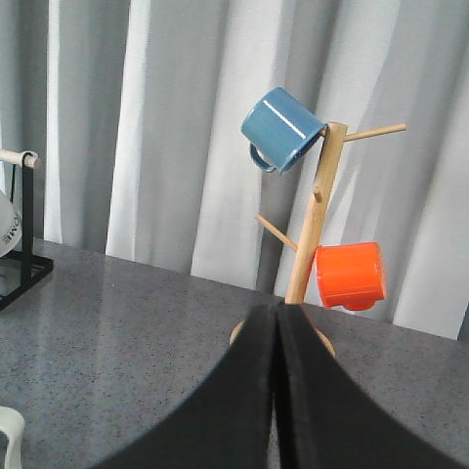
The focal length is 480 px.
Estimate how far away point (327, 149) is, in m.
0.496
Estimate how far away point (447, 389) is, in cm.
59.2
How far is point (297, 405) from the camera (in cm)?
7.1
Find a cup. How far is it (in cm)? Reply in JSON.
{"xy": [280, 129], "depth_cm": 48.1}
